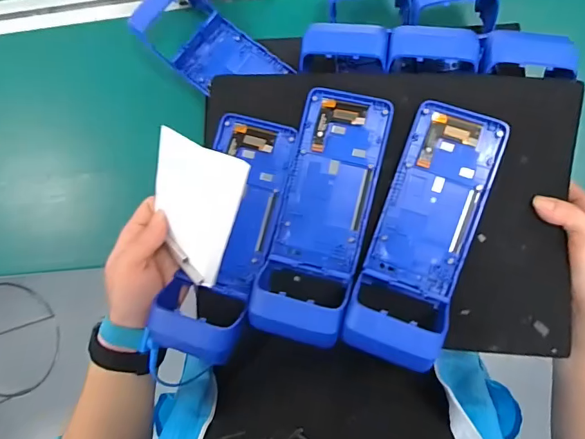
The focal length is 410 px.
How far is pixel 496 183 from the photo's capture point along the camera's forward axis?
14.53 inches

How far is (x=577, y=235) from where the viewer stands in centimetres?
34.7

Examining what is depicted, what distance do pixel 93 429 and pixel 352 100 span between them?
404mm

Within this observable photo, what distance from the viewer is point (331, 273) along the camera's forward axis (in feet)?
1.227

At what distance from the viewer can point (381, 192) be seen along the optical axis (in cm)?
37.3

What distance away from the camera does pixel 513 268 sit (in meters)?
0.366

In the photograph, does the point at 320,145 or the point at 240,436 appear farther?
the point at 320,145

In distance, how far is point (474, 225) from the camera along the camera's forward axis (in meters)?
0.355

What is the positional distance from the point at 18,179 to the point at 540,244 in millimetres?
1126

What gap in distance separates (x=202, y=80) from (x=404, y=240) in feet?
0.939

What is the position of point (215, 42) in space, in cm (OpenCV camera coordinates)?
(-8.7, -20.1, 47.7)

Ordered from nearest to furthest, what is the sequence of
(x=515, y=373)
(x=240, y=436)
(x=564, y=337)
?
(x=240, y=436)
(x=564, y=337)
(x=515, y=373)

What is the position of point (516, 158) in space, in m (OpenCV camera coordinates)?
(0.207, -0.056, 0.367)

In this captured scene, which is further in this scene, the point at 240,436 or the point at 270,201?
the point at 270,201

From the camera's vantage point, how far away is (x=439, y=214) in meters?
0.365

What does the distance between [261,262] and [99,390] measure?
204 millimetres

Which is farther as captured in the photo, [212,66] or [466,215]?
[212,66]

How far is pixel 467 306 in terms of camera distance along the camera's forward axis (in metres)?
0.367

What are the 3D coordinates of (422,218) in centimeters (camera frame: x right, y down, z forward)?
(11.8, -0.1, 36.5)

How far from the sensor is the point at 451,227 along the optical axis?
1.186 ft

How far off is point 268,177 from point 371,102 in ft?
0.393

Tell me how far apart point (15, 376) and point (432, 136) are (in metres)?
1.818

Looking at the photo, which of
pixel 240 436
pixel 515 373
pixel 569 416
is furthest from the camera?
pixel 515 373
